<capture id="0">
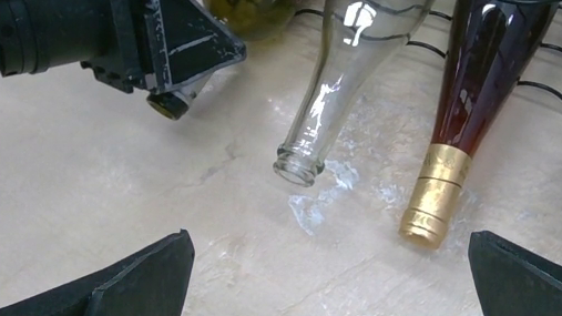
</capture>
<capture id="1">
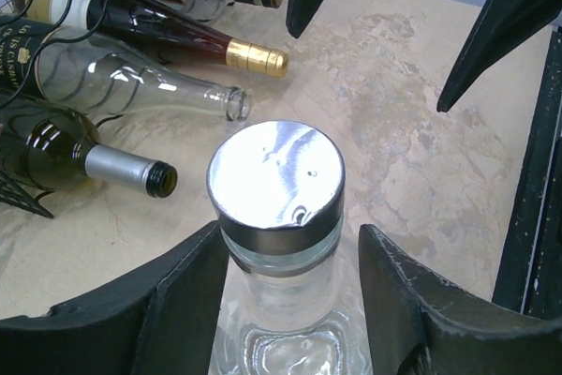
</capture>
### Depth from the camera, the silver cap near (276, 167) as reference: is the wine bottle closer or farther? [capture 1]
farther

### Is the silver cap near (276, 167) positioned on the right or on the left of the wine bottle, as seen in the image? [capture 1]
right

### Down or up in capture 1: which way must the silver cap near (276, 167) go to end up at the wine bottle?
up

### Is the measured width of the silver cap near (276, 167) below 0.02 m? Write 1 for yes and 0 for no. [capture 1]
0

